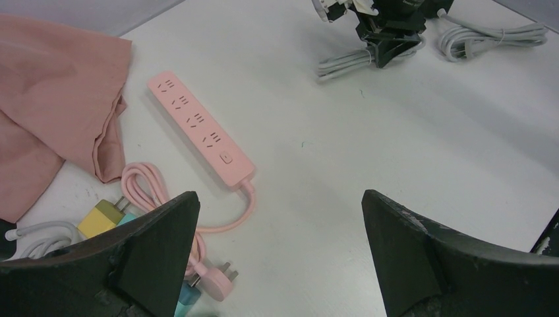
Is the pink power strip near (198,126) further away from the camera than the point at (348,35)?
No
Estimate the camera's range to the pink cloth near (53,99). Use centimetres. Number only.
40.7
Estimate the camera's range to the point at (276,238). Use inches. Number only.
14.4
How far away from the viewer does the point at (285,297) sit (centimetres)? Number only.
33.6
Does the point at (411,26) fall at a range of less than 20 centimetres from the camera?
No
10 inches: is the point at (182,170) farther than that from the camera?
Yes
